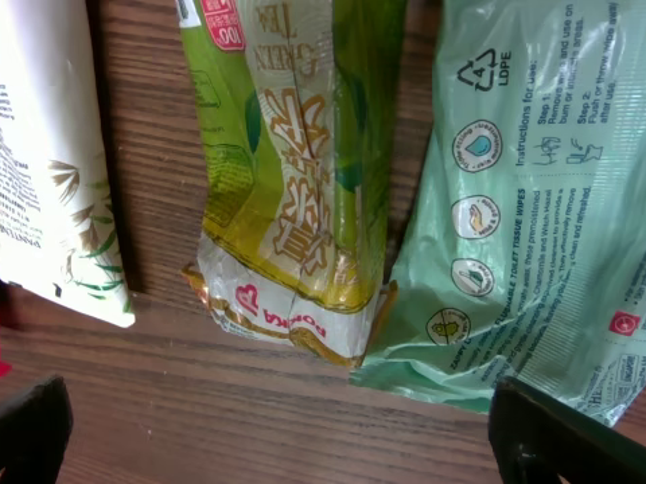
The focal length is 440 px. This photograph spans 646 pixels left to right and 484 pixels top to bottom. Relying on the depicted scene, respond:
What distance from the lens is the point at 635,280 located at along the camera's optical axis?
110 mm

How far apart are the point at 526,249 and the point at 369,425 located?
0.11 metres

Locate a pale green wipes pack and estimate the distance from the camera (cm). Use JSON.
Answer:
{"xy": [537, 202], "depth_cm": 11.2}

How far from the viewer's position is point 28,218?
0.457 ft

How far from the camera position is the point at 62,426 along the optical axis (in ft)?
0.29

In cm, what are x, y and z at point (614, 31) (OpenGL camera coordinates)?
(6.0, 4.4, -9.7)

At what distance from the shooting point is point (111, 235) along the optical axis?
154 millimetres

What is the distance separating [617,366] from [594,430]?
0.05m

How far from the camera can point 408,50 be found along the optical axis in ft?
0.41

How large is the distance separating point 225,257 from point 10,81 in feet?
0.26

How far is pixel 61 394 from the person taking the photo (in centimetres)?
8.7

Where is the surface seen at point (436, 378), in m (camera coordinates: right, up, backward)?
(0.032, -0.039, -0.129)

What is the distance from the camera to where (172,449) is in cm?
21.9

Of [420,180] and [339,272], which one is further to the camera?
[420,180]

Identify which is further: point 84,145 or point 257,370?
point 257,370

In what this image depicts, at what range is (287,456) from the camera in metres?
0.20

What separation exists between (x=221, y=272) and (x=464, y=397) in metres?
0.08

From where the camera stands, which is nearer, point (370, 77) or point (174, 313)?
point (370, 77)
